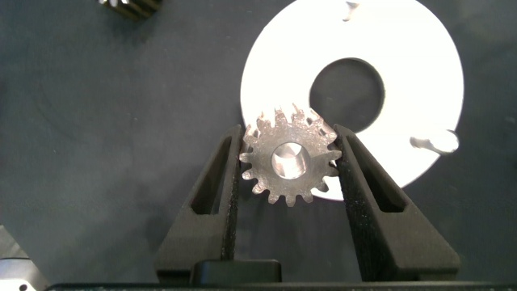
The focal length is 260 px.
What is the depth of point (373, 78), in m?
0.171
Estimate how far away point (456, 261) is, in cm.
6.3
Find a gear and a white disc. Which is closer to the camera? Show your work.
Gear: at (284, 164), depth ≈ 11.3 cm
White disc: at (393, 36), depth ≈ 16.1 cm
Comparison: 11.3 < 16.1
Closer to the camera: gear
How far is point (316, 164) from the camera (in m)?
0.105
